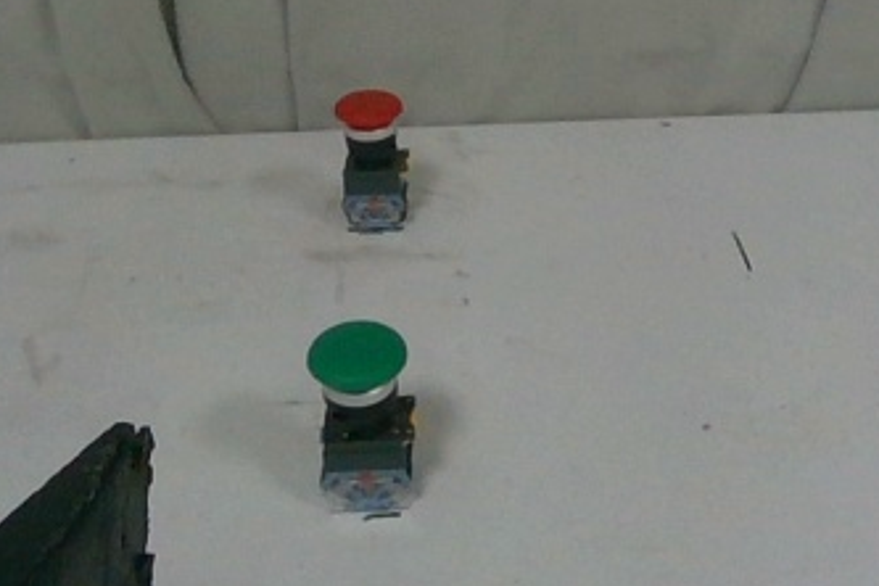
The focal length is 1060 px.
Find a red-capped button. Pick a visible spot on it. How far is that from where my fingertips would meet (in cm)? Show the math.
Where the fingertips would meet: at (535, 428), depth: about 10.0 cm
Red-capped button: at (365, 112), depth: about 58.1 cm
Ahead = object depth - fingertip depth = 58.1 - 10.0 = 48.1 cm
Right of the fingertips: about -5.6 cm
Down from the fingertips: about -6.7 cm
Total distance = sqrt(ahead^2 + right^2 + down^2) = sqrt(48.1^2 + (-5.6)^2 + (-6.7)^2) = 48.9 cm
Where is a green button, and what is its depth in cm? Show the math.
Location: (355, 357)
Edge pixels: (313, 371), (403, 341)
Size in the image = sqrt((403 - 313)^2 + (371 - 341)^2) = 95 px
Real size: about 3.6 cm
Depth = focal length * real size / size in the image = 1060 * 3.6 / 95 = 40.2 cm
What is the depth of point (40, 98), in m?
0.695
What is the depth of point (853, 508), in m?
0.425
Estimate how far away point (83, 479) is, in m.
0.085
